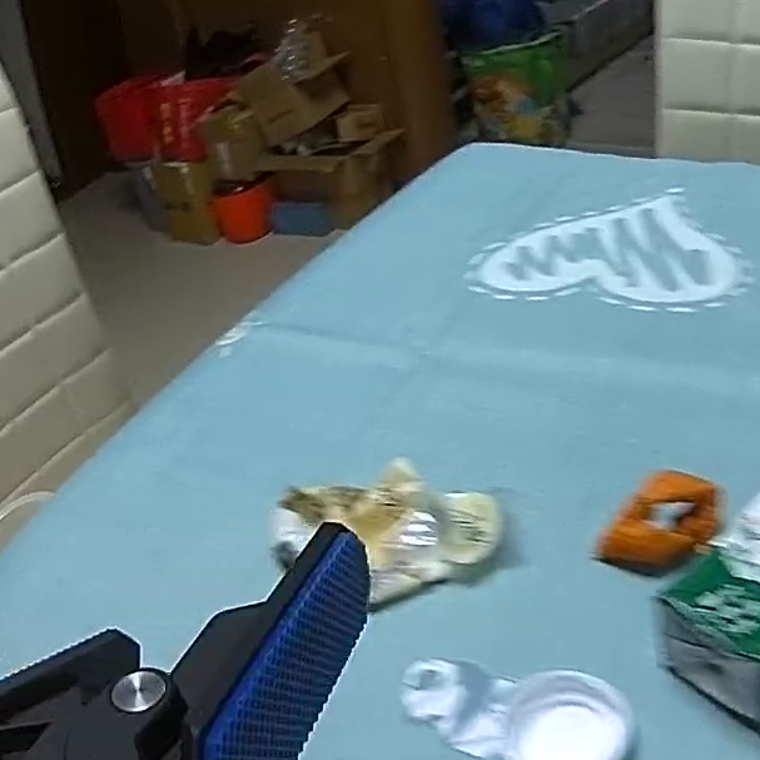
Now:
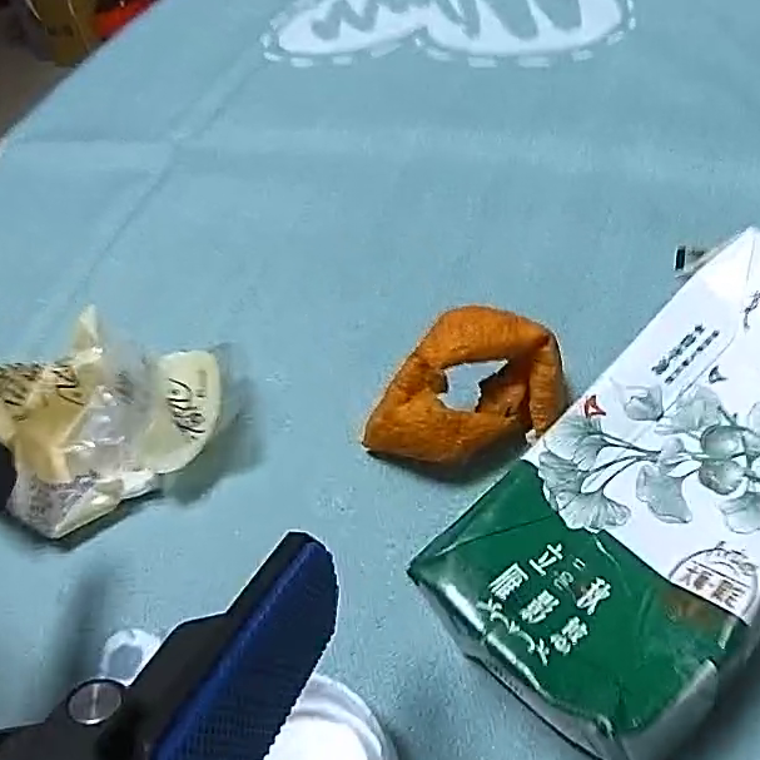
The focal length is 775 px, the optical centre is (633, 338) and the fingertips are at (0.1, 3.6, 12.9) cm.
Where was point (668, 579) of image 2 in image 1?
out of view
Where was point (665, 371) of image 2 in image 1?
out of view
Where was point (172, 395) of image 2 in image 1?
[459, 518]
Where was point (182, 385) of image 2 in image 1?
[465, 513]
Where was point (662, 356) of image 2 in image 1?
out of view
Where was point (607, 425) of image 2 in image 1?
[755, 529]
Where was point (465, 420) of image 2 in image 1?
[667, 535]
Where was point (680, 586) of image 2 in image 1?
out of view
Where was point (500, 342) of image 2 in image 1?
[687, 490]
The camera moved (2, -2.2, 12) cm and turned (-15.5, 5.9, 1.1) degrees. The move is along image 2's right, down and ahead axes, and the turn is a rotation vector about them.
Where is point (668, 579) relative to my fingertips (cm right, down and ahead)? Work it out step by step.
In image 1: out of view, so can't triangulate
Estimated depth ≈ 11.8 cm
Right of the camera = (x − centre x) × depth ÷ focal length = (668 − 633) × 11.8 ÷ 775 = 0.5 cm
Down from the camera = (y − centre y) × depth ÷ focal length = (579 − 338) × 11.8 ÷ 775 = 3.7 cm
From the fingertips = (right, down, depth) − fingertips = (0.5, 3.7, 11.8) − (0.1, 3.6, 12.9) = (0.4, 0.1, -1.1) cm
Would the fingertips close on that exact spot? yes
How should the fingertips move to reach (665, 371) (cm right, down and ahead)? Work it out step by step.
In image 1: out of view, so can't triangulate
Estimated depth ≈ 14.6 cm
Right of the camera = (x − centre x) × depth ÷ focal length = (665 − 633) × 14.6 ÷ 775 = 0.6 cm
Down from the camera = (y − centre y) × depth ÷ focal length = (371 − 338) × 14.6 ÷ 775 = 0.6 cm
From the fingertips = (right, down, depth) − fingertips = (0.6, 0.6, 14.6) − (0.1, 3.6, 12.9) = (0.5, -3.0, 1.7) cm
Would the fingertips close on that exact spot? no
